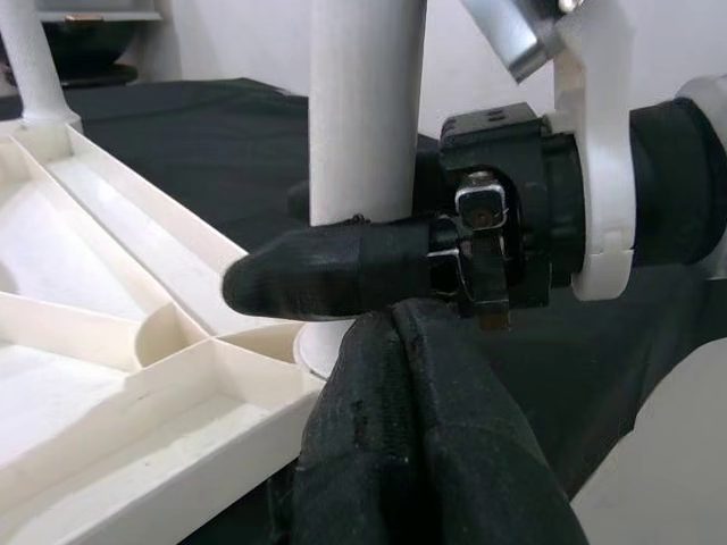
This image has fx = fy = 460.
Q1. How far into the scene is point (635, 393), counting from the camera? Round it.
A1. 26 cm

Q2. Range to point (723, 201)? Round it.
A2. 12 cm

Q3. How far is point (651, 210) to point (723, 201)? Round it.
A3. 2 cm

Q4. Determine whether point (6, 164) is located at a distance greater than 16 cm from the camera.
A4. yes

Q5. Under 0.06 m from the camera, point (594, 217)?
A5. no

